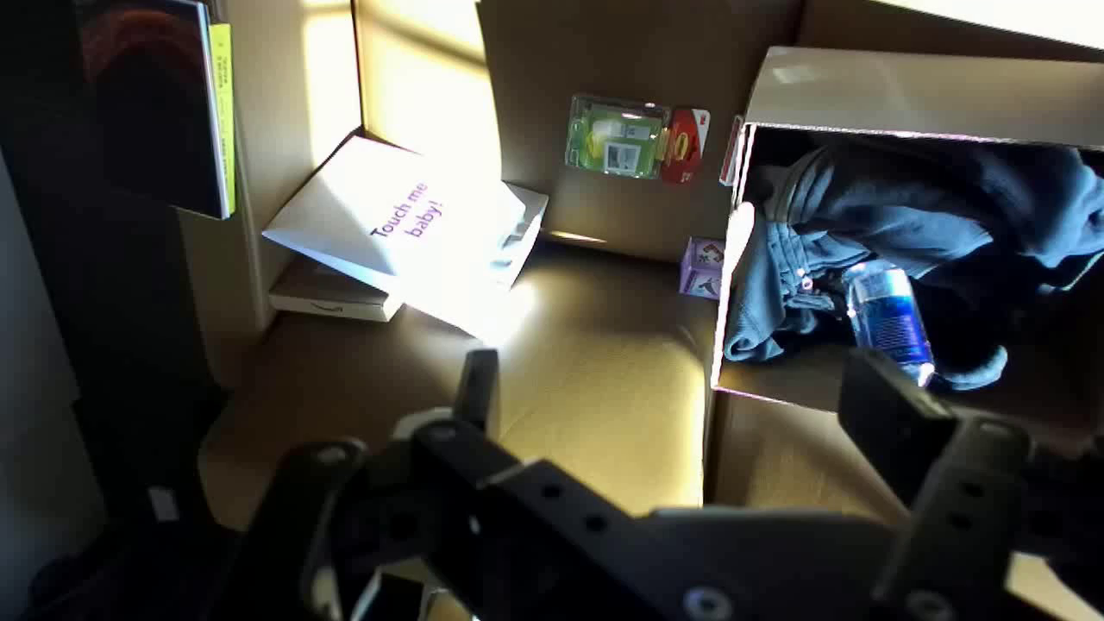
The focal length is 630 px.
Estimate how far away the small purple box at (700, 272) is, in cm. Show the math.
Real size: about 8.2 cm
Opposite edges: (698, 297), (704, 239)
Apparent size = sqrt((704 - 698)^2 + (297 - 239)^2) = 58 px
Distance from the camera = focal length * real size / apparent size = 630 * 8.2 / 58 = 89.1 cm
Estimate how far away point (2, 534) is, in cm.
186.7
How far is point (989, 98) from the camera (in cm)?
61.2
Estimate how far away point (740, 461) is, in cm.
72.7
